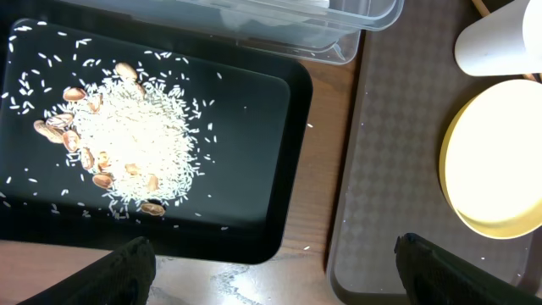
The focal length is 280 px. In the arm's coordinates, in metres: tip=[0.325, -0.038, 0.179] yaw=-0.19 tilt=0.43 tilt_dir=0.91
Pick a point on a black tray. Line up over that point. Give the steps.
Black tray: at (246, 170)
Going straight down, the gripper lands at: (234, 172)
Offset right in the image ≈ 0.013 m
Offset up in the image ≈ 0.001 m
Image right, in the arm's axes = (cos(yaw), sin(yaw)) = (cos(-0.19), sin(-0.19)) = (0.982, -0.189)
Image up, in the arm's axes = (-sin(yaw), cos(yaw)) = (0.189, 0.982)
Move = offset right × image right + offset up × image up = 0.013 × (0.982, -0.189) + 0.001 × (0.189, 0.982) = (0.013, -0.001) m
New position = tip + move = (0.325, -0.038) + (0.013, -0.001) = (0.338, -0.039) m
Distance to move = √(0.013² + (-0.001)²) = 0.013 m
Lined up before the move (within 0.02 m)? 0.013 < 0.02, so yes
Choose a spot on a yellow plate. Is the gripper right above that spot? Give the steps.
Yellow plate: at (500, 161)
Going straight down, the gripper lands at: (234, 172)
Offset right in the image ≈ 0.320 m
Offset up in the image ≈ 0.010 m
Image right, in the arm's axes = (cos(yaw), sin(yaw)) = (cos(-0.19), sin(-0.19)) = (0.982, -0.189)
Image up, in the arm's axes = (-sin(yaw), cos(yaw)) = (0.189, 0.982)
Move = offset right × image right + offset up × image up = 0.320 × (0.982, -0.189) + 0.010 × (0.189, 0.982) = (0.316, -0.051) m
New position = tip + move = (0.325, -0.038) + (0.316, -0.051) = (0.641, -0.089) m
Distance to move = √(0.316² + (-0.051)²) = 0.320 m
Lined up (within 0.02 m)? 0.320 ≥ 0.02, so no
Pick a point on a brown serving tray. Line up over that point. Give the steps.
Brown serving tray: at (381, 170)
Going straight down, the gripper lands at: (234, 172)
Offset right in the image ≈ 0.163 m
Offset up in the image ≈ 0.000 m
Image right, in the arm's axes = (cos(yaw), sin(yaw)) = (cos(-0.19), sin(-0.19)) = (0.982, -0.189)
Image up, in the arm's axes = (-sin(yaw), cos(yaw)) = (0.189, 0.982)
Move = offset right × image right + offset up × image up = 0.163 × (0.982, -0.189) + 0.000 × (0.189, 0.982) = (0.160, -0.031) m
New position = tip + move = (0.325, -0.038) + (0.160, -0.031) = (0.485, -0.069) m
Distance to move = √(0.160² + (-0.031)²) = 0.163 m
Lined up before the move (within 0.02 m)? 0.163 ≥ 0.02, so no
